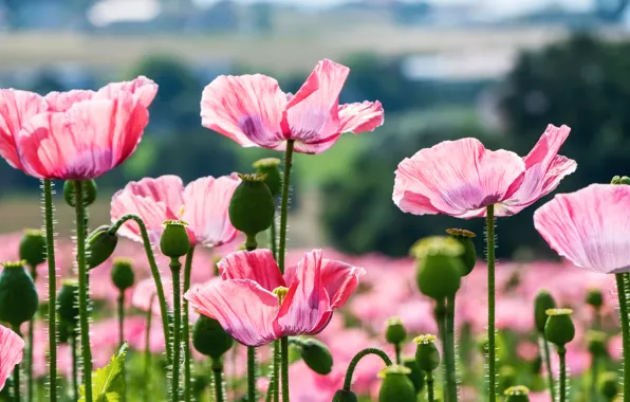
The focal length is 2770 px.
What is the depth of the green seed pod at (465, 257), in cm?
150.4
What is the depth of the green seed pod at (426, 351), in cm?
154.1
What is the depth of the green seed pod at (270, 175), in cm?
163.0
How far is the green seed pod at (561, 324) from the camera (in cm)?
158.2
